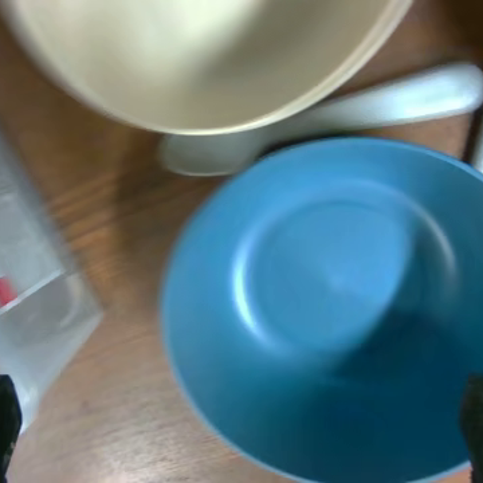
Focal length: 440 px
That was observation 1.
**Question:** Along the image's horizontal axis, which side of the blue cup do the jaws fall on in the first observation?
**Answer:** Left.

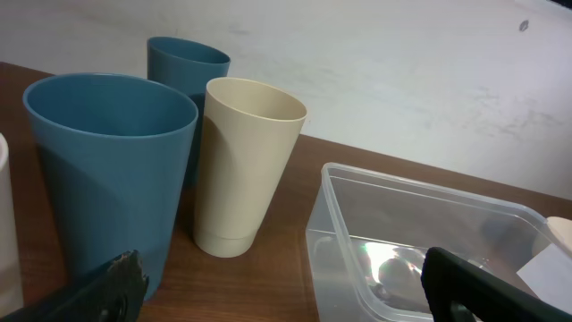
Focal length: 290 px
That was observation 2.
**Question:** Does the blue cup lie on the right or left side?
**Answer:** Left.

